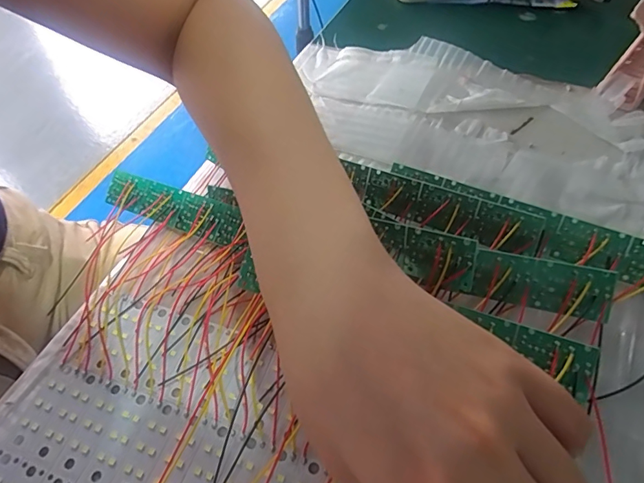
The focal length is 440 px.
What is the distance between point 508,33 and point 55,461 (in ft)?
1.65

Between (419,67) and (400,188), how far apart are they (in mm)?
152

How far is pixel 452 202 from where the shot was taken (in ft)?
0.85

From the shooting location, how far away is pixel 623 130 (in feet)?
1.00

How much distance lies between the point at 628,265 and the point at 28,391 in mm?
333

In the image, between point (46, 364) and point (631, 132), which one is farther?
point (631, 132)

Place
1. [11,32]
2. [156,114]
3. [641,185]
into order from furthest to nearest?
[11,32], [156,114], [641,185]

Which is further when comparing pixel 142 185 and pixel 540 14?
pixel 540 14

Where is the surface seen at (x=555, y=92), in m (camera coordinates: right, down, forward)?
(0.183, -0.118, 0.343)

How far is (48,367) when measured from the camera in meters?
0.25

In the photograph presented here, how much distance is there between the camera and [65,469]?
0.22 metres

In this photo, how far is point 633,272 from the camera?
241 millimetres

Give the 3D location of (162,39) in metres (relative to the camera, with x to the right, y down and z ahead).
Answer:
(-0.104, -0.132, 0.282)

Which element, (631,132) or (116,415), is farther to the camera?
(631,132)

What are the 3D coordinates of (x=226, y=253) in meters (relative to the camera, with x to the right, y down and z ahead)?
(-0.057, 0.006, 0.266)

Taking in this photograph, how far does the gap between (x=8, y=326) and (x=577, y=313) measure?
39.7 centimetres

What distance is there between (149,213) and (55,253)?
20.6cm

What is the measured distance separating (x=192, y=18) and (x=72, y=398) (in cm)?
22.7

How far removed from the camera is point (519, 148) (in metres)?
0.31

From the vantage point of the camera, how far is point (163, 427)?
0.23m

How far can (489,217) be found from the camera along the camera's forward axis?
252mm

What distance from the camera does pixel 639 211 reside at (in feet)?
0.90

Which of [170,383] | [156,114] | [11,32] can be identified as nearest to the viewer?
[170,383]
